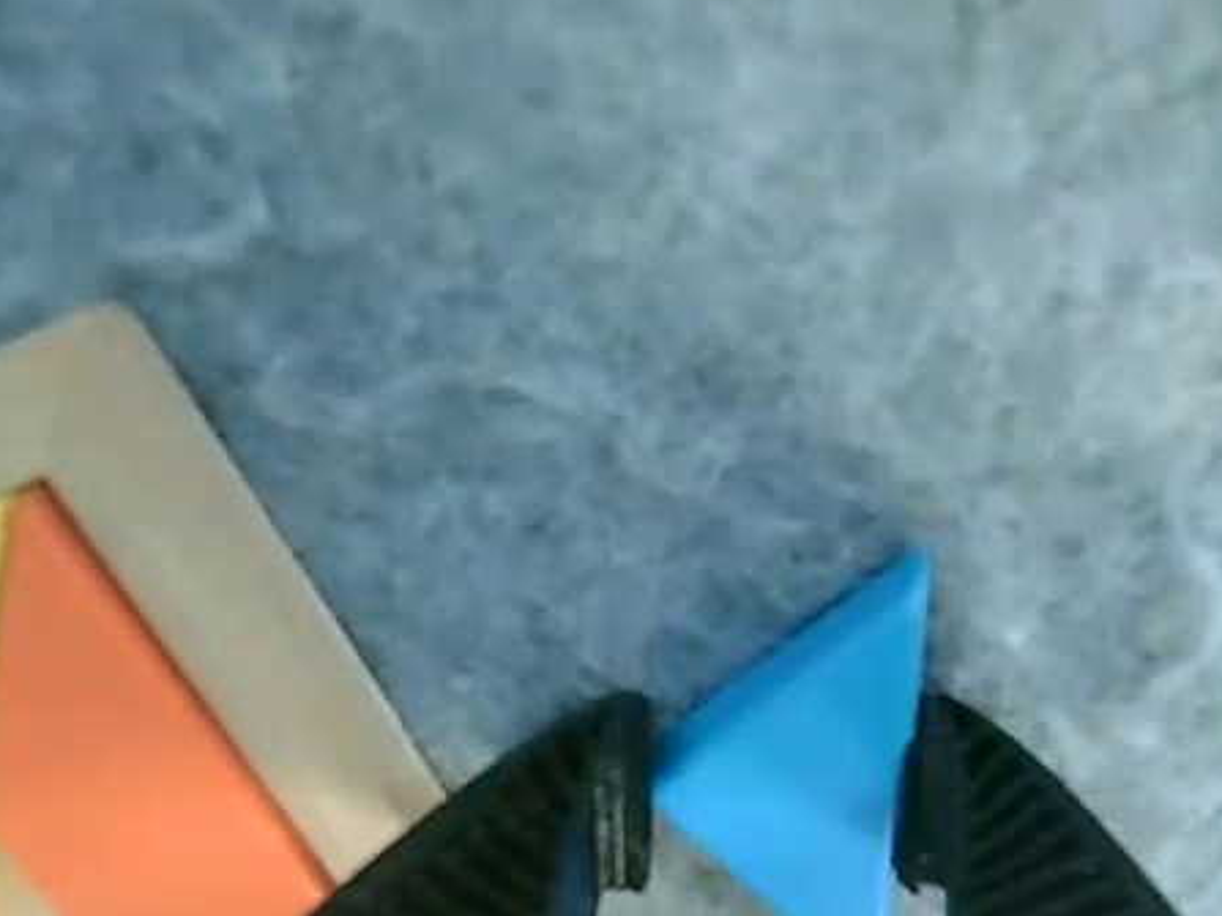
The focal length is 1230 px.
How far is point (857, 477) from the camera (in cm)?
10.5
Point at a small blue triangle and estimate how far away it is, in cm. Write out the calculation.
Location: (821, 695)
Opposite edges: (661, 745), (903, 773)
Size in the image = sqrt((903 - 661)**2 + (773 - 745)**2) = 244 px
Physical size ~ 2.2 cm
Depth = focal length * physical size / size in the image = 1230 * 2.2 / 244 = 11.1 cm
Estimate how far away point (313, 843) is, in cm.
11.4
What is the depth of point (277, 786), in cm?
11.2
